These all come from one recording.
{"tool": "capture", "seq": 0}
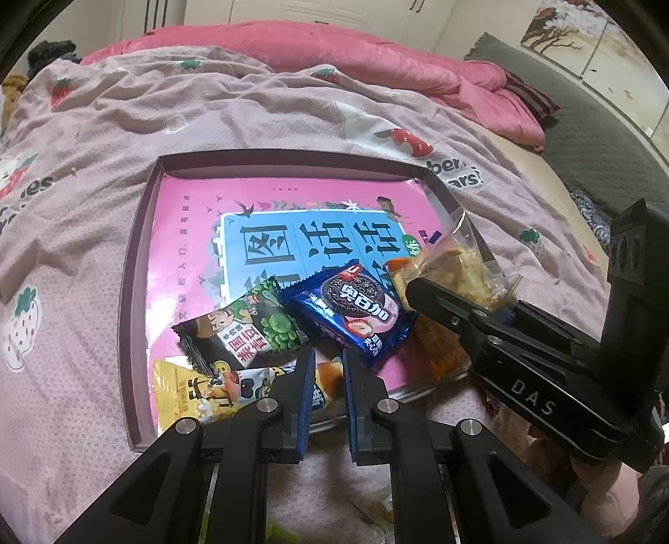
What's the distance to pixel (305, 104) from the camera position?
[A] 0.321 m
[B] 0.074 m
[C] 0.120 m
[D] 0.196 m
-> A
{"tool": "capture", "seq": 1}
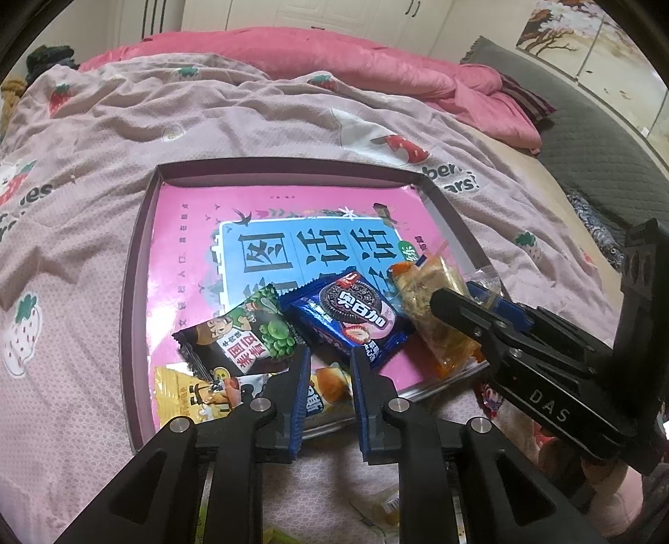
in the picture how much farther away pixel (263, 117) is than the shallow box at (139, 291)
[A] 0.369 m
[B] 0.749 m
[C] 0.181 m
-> C
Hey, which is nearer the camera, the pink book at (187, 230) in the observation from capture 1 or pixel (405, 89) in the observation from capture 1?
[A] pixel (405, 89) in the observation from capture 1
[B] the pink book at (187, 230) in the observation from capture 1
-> B
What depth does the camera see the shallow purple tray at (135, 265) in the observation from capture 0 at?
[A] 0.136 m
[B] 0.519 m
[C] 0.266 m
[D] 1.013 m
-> A
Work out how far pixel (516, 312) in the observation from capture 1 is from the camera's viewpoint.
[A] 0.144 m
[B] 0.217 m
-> A
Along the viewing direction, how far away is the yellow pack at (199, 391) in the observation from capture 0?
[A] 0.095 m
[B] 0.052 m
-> A
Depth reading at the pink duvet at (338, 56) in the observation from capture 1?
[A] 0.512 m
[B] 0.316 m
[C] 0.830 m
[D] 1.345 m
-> A
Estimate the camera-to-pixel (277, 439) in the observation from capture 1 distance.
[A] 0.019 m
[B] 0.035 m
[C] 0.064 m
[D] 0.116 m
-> C
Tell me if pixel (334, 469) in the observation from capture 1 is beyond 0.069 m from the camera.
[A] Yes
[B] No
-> A
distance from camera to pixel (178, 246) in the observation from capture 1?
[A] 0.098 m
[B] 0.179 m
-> B
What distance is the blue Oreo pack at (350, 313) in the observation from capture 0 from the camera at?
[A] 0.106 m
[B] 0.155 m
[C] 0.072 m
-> B
